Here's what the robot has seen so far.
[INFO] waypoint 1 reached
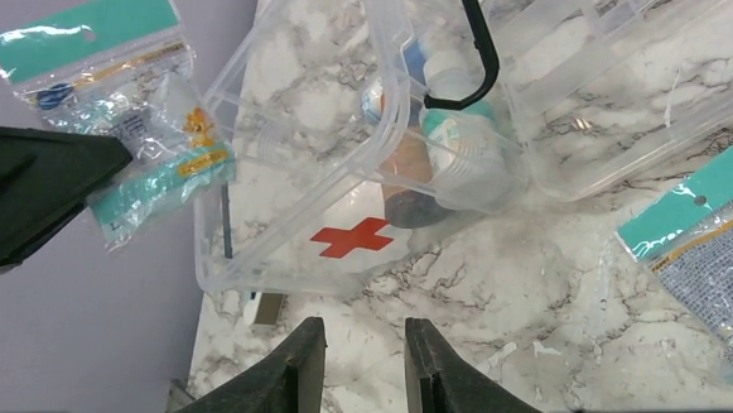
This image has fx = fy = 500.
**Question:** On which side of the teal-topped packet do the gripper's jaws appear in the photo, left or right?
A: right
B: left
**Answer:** A

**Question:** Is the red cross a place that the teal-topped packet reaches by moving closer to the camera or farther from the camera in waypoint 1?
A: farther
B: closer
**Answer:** A

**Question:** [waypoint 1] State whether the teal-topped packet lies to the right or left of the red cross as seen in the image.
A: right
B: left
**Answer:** B

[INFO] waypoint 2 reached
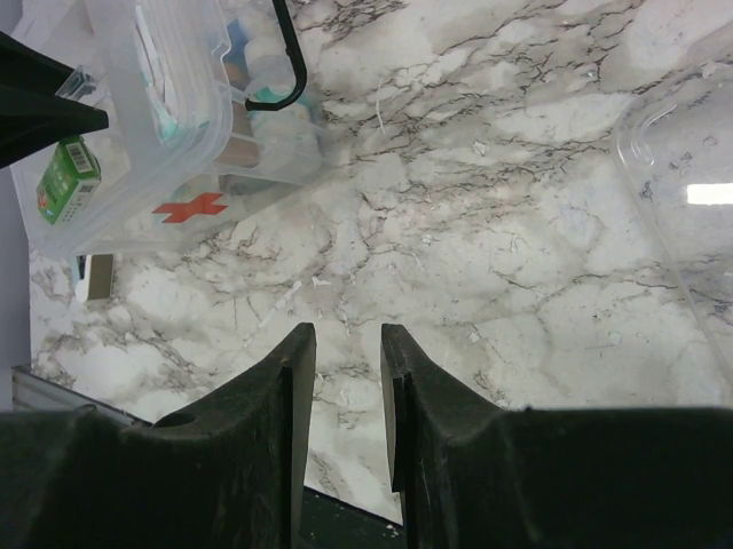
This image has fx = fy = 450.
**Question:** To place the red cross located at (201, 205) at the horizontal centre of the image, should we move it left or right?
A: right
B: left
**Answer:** A

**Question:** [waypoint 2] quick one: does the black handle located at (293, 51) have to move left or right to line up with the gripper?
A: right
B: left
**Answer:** A

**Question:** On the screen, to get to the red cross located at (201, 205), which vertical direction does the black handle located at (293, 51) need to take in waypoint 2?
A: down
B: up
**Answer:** A

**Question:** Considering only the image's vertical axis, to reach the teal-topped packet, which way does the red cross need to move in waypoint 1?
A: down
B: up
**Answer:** B

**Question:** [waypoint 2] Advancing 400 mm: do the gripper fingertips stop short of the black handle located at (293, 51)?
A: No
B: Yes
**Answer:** A

